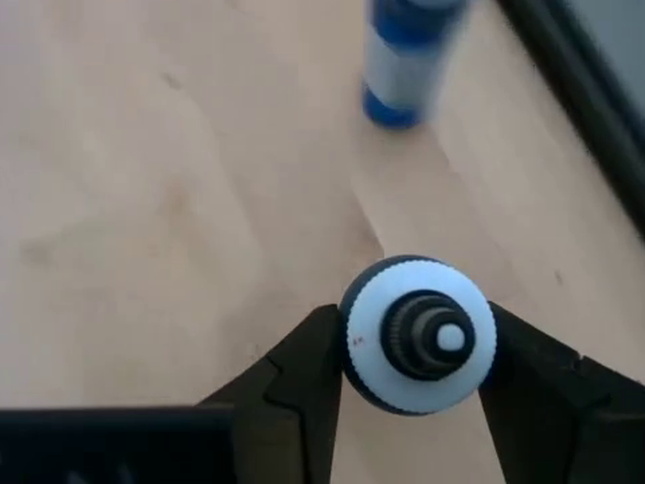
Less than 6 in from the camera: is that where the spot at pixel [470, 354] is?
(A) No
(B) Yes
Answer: (B) Yes
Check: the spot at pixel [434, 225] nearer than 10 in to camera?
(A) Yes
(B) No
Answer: (A) Yes
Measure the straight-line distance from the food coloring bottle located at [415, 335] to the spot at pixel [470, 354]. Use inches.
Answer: 0.4 in
